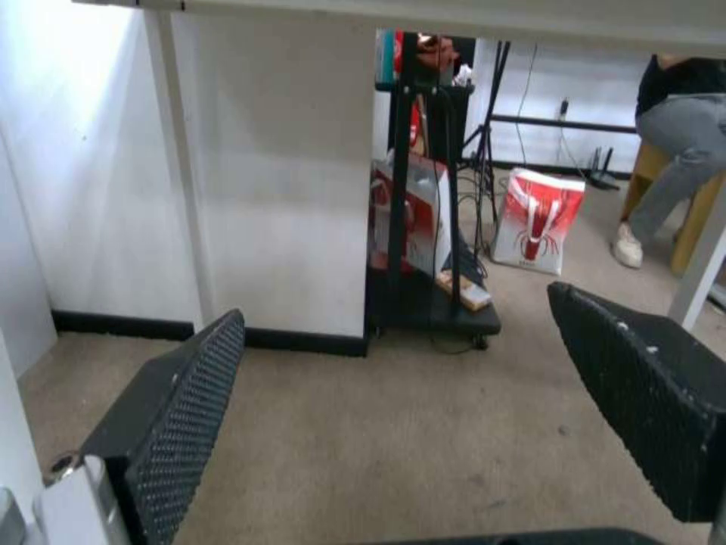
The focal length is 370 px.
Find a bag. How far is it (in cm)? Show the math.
Pixel: (541, 205)
Edge pixels: (500, 213), (568, 228)
Span in pixels = √((568 − 500)² + (228 − 213)²) = 70 px
Real span ≈ 26.7 cm
Distance = focal length × real span / span in pixels = 370 × 26.7 / 70 = 141.1 cm
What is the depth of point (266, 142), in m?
0.869
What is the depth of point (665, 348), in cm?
7.8
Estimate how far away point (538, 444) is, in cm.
87.5
